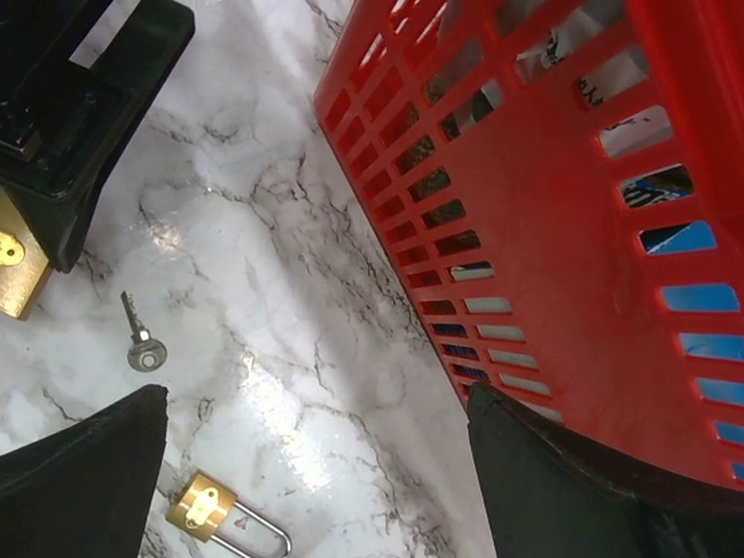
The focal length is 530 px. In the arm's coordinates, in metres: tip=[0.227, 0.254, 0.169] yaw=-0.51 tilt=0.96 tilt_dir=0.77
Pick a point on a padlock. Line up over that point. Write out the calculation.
Padlock: at (206, 502)
Spot straight below the gripper: (221, 368)
Error right in the image ≈ -0.011 m
Error up in the image ≈ -0.071 m
Image right, in the arm's axes = (cos(yaw), sin(yaw)) = (cos(-0.51), sin(-0.51)) = (0.873, -0.488)
Image up, in the arm's axes = (-sin(yaw), cos(yaw)) = (0.488, 0.873)
Move = error right · image right + error up · image up = -0.011 · (0.873, -0.488) + (-0.071) · (0.488, 0.873) = (-0.044, -0.057) m
Goal = tip + move = (0.227, 0.254) + (-0.044, -0.057) = (0.183, 0.197) m
Distance to move = √((-0.044)² + (-0.057)²) = 0.072 m
Lined up already (within 0.02 m)? 0.072 ≥ 0.02, so no
